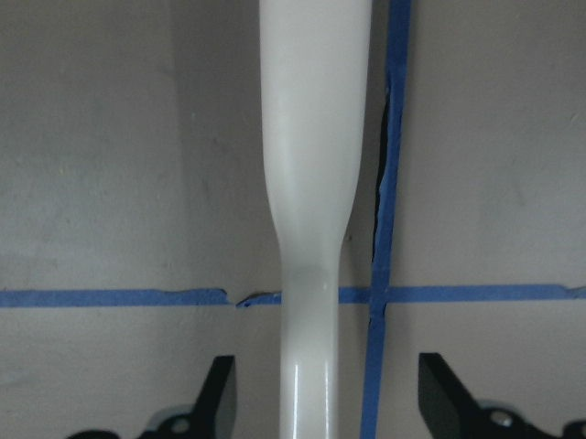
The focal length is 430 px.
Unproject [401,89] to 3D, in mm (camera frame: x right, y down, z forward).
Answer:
(51, -63, 203)

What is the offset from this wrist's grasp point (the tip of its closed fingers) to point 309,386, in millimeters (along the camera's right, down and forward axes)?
(-6, 6, 3)

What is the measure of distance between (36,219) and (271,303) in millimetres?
128

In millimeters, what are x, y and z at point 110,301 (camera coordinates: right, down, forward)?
(-99, 43, 228)

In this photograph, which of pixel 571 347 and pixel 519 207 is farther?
pixel 571 347

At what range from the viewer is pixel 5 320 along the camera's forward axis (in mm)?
229

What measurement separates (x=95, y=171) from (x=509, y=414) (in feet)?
0.646

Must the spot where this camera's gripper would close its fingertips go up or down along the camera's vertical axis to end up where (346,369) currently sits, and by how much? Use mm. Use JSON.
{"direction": "down", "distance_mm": 28}

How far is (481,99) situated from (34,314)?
0.842 ft

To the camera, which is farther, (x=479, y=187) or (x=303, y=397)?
(x=479, y=187)

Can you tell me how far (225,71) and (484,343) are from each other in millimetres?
206

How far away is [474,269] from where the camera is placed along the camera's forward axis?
0.233m

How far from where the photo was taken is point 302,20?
5.70 inches

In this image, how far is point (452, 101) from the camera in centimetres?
20.6

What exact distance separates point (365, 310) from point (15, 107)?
0.666 ft

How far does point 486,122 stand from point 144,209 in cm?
17.6

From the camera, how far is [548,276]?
0.236m

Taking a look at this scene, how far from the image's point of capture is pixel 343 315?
23.7 cm

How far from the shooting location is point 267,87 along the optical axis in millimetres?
152

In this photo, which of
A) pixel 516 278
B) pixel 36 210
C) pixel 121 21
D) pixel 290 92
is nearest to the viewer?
pixel 290 92

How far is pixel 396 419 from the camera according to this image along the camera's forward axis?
259mm

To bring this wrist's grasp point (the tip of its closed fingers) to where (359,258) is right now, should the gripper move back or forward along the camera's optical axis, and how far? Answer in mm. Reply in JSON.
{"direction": "forward", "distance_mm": 67}

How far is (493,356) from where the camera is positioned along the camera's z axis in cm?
24.9

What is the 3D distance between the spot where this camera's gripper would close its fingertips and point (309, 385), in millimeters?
9

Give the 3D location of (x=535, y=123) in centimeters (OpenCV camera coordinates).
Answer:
(12.0, -4.9, 21.1)

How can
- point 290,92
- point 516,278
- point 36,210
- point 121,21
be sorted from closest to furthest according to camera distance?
point 290,92, point 121,21, point 36,210, point 516,278
